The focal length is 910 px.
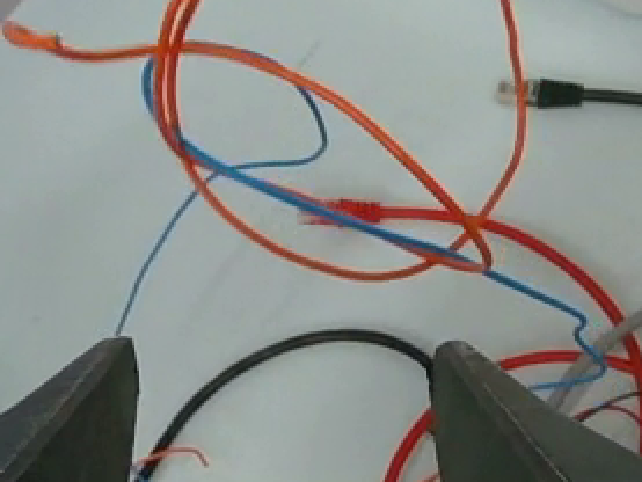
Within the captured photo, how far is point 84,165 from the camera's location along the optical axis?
56.6 cm

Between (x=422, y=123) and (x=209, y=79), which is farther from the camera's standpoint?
(x=209, y=79)

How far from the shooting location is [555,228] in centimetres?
43.9

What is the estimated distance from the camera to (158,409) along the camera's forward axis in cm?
47.0

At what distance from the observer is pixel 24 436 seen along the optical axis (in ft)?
0.322

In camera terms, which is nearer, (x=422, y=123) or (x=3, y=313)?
(x=422, y=123)

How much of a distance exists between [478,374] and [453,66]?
15.71 inches

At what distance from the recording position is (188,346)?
481mm

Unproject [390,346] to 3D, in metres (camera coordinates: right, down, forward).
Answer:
(0.033, 0.051, 0.438)

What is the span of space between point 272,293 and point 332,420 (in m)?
0.079

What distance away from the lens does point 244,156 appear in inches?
20.63

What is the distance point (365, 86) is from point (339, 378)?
17.1 centimetres

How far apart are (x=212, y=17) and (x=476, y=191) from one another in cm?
22.5

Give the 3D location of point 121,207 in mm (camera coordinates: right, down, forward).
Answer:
(-119, -20, 539)

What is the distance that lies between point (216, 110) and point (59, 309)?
151 mm

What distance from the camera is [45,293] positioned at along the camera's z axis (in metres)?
0.532

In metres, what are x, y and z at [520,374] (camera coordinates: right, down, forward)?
(0.089, 0.060, 0.410)

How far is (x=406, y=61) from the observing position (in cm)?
51.3

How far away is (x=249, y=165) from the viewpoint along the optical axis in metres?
0.520

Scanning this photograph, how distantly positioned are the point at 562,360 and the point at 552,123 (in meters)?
0.128

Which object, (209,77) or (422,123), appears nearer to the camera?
(422,123)
